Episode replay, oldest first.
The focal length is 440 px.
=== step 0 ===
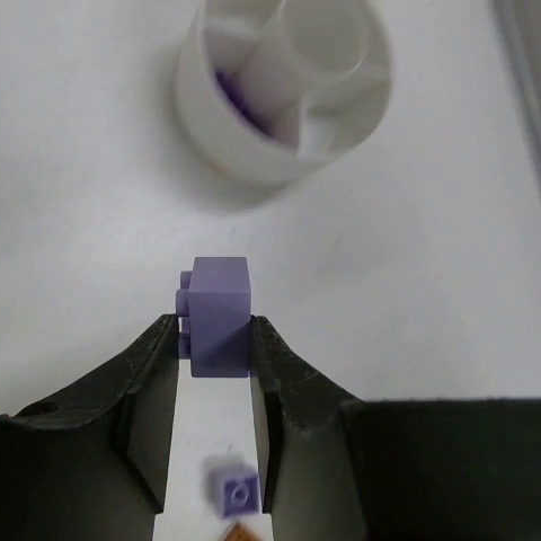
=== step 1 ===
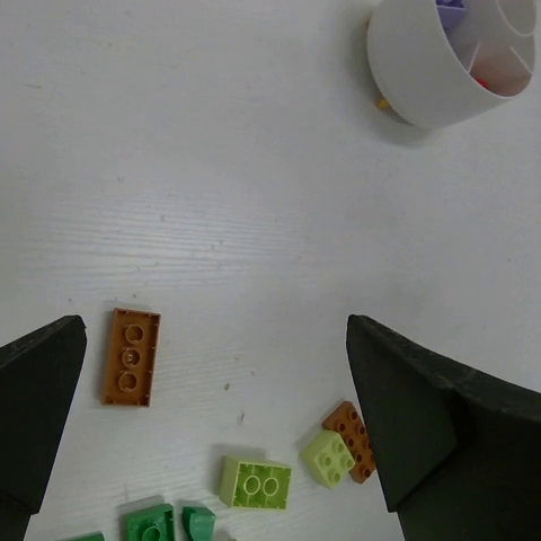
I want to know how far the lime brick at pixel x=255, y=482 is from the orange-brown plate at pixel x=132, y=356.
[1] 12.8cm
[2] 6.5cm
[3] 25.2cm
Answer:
[1] 12.8cm
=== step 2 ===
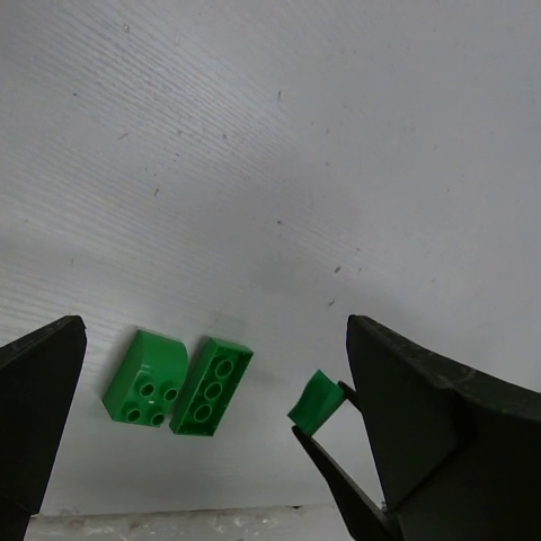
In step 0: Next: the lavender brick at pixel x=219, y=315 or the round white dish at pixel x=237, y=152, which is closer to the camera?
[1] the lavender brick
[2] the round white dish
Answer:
[1] the lavender brick
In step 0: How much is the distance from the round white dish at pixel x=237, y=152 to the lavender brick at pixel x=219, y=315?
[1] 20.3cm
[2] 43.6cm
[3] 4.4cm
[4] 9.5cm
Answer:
[1] 20.3cm
